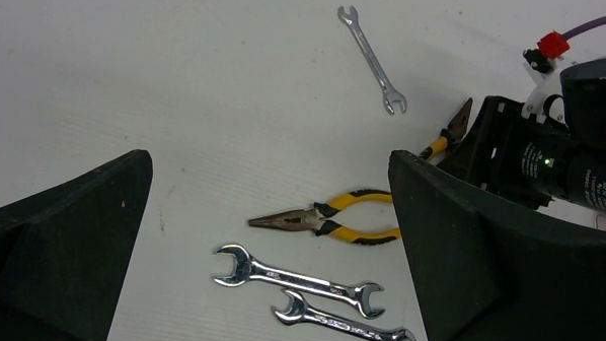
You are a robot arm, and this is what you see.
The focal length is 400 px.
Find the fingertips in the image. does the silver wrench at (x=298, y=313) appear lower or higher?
In the image, the silver wrench at (x=298, y=313) appears lower than the fingertips.
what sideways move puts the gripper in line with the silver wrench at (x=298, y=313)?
Looks like 1.9 cm right.
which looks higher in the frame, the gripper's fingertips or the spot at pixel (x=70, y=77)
In the frame, the spot at pixel (x=70, y=77) appears higher than the gripper's fingertips.
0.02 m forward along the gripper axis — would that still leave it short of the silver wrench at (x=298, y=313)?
no
